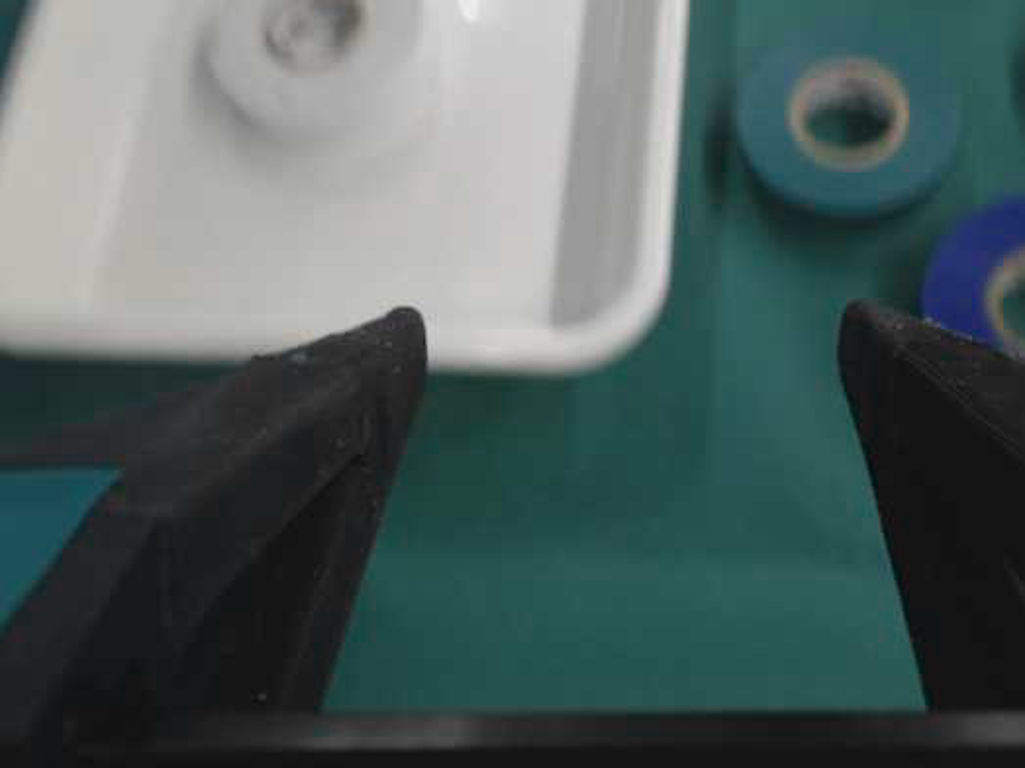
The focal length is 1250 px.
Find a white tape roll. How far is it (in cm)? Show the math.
Location: (316, 57)
Endpoints: (208, 43), (418, 43)
Apparent size = 418 - 208 = 210 px
Actual size ≈ 7.3 cm
Distance from the camera = focal length · actual size / apparent size = 1250 · 7.3 / 210 = 43.5 cm
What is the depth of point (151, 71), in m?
0.453
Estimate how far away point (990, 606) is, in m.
0.129
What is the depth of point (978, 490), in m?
0.118
